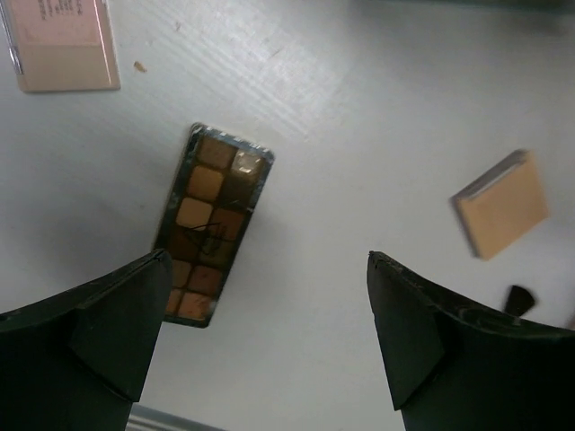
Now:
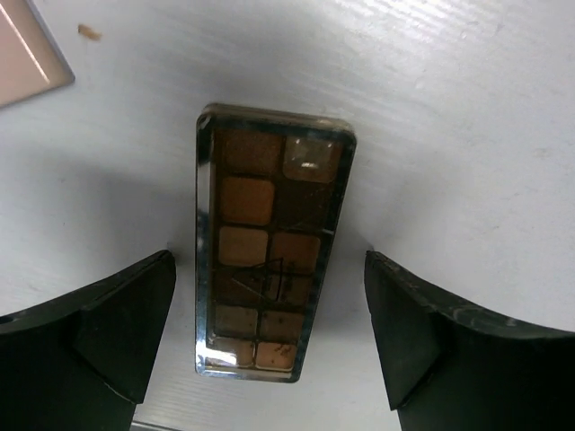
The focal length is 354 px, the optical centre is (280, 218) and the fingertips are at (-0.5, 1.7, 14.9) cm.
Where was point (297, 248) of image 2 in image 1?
[228, 220]
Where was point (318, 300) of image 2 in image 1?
[233, 260]
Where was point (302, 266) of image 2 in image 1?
[229, 233]
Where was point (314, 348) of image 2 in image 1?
[223, 301]
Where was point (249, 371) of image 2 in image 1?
[172, 318]
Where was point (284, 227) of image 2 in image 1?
[223, 204]
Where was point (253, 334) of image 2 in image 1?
[183, 285]
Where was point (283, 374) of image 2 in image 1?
[196, 322]
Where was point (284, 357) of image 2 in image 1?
[200, 309]
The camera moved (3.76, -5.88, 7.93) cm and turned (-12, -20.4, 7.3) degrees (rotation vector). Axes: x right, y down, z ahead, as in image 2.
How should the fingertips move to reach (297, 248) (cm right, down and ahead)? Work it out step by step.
Same point in image 1: (228, 220)
Lens distortion: small
Without the rotation = (228, 220) rotated by (12, 20.4, -7.3) degrees = (352, 142)
Parallax in y = 142 − 248 = -106 px
Pixels from centre = 142 − 218 = -76 px
Depth = (focal length × move down − pixels from centre × move ahead) / parallax = (354 × (-5.88) − (-76) × 7.93) / (-106) = (-2081.52 − (-602.68)) / (-106) = -1478.84 / (-106) = 14.0 cm
Right of the camera = (x − centre x) × depth / focal length = (297 − 280) × 14.0 / 354 = 0.7 cm
Down from the camera = (y − centre y) × depth / focal length = (248 − 218) × 14.0 / 354 = 1.2 cm
From the fingertips = (right, down, depth) − fingertips = (0.7, 1.2, 14.0) − (-0.5, 1.7, 14.9) = (1.2, -0.5, -0.9) cm
Between the fingers? maybe
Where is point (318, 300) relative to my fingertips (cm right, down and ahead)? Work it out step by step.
Same point in image 1: (233, 260)
Lens distortion: small
Without the rotation = (233, 260) rotated by (12, 20.4, -7.3) degrees = (362, 183)
Parallax in y = 183 − 300 = -117 px
Pixels from centre = 183 − 218 = -35 px
Depth = (focal length × move down − pixels from centre × move ahead) / parallax = (354 × (-5.88) − (-35) × 7.93) / (-117) = (-2081.52 − (-277.55)) / (-117) = -1803.97 / (-117) = 15.4 cm
Right of the camera = (x − centre x) × depth / focal length = (318 − 280) × 15.4 / 354 = 1.7 cm
Down from the camera = (y − centre y) × depth / focal length = (300 − 218) × 15.4 / 354 = 3.6 cm
From the fingertips = (right, down, depth) − fingertips = (1.7, 3.6, 15.4) − (-0.5, 1.7, 14.9) = (2.2, 1.9, 0.5) cm
Between the fingers? maybe
